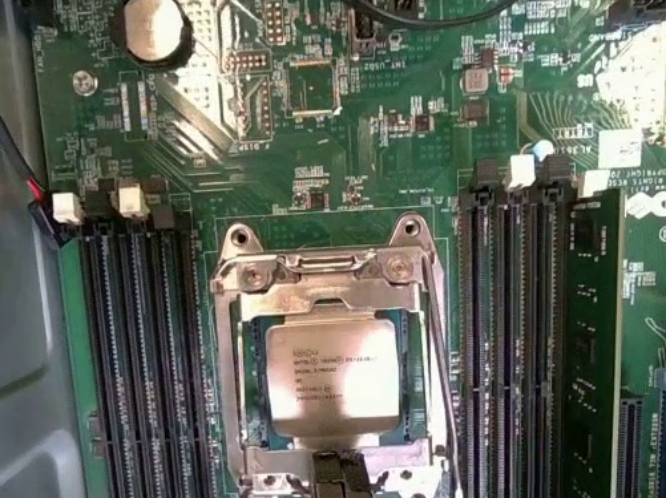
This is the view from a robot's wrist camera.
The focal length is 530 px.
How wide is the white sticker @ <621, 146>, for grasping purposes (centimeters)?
1.3 centimeters
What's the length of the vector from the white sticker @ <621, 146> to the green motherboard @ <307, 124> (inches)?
3.9 inches
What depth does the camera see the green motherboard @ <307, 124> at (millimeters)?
167 millimeters
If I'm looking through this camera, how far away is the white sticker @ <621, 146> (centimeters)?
16.4 centimeters
